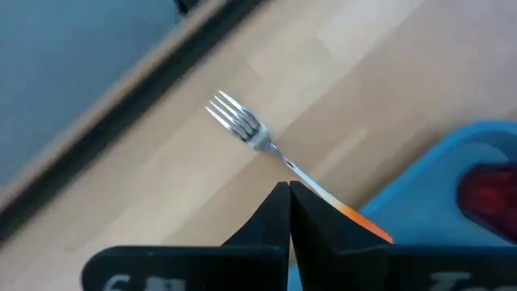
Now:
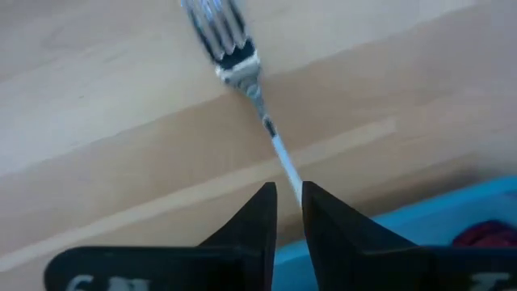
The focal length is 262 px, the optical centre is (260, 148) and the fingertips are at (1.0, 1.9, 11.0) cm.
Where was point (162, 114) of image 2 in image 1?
[226, 181]
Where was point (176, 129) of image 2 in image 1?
[237, 186]
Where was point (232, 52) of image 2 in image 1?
[252, 132]
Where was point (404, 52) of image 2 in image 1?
[348, 89]
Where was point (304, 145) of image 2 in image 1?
[316, 165]
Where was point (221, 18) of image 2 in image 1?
[240, 118]
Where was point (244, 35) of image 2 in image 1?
[255, 121]
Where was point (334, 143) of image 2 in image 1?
[333, 156]
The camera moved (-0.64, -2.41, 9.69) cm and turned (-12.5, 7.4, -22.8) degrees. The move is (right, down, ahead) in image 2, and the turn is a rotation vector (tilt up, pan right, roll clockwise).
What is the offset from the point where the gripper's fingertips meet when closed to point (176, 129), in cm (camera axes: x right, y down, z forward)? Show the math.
Same point in image 1: (237, 186)
Lens distortion: small
Without the rotation = (237, 186) rotated by (12.5, -7.4, 22.8) degrees = (201, 111)
Disparity in x = 201 - 176 = 25 px
Pixels from centre = 201 - 260 = -59 px
Depth = (focal length * move right - pixels from centre * move ahead) / disparity = (262 * (-0.64) - (-59) * 9.69) / 25 = (-167.68 - (-571.71)) / 25 = 404.03 / 25 = 16.2 cm
Right of the camera = (x - centre x) * depth / focal length = (176 - 260) * 16.2 / 262 = -5.2 cm
Down from the camera = (y - centre y) * depth / focal length = (129 - 148) * 16.2 / 262 = -1.2 cm
From the fingertips = (right, down, depth) - fingertips = (-5.2, -1.2, 16.2) - (1.0, 1.9, 11.0) = (-6.2, -3.1, 5.2) cm
Would the fingertips close on that exact spot? no
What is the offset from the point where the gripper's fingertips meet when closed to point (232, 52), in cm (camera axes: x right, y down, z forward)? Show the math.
Same point in image 1: (252, 132)
Lens distortion: small
Without the rotation = (252, 132) rotated by (12.5, -7.4, 22.8) degrees = (236, 65)
Disparity in y = 65 - 52 = 13 px
Pixels from centre = 65 - 148 = -83 px
Depth = (focal length * move down - pixels from centre * move ahead) / disparity = (262 * (-2.41) - (-83) * 9.69) / 13 = (-631.42 - (-804.27)) / 13 = 172.85 / 13 = 13.3 cm
Right of the camera = (x - centre x) * depth / focal length = (232 - 260) * 13.3 / 262 = -1.4 cm
Down from the camera = (y - centre y) * depth / focal length = (52 - 148) * 13.3 / 262 = -4.9 cm
From the fingertips = (right, down, depth) - fingertips = (-1.4, -4.9, 13.3) - (1.0, 1.9, 11.0) = (-2.4, -6.8, 2.3) cm
Would the fingertips close on that exact spot? no
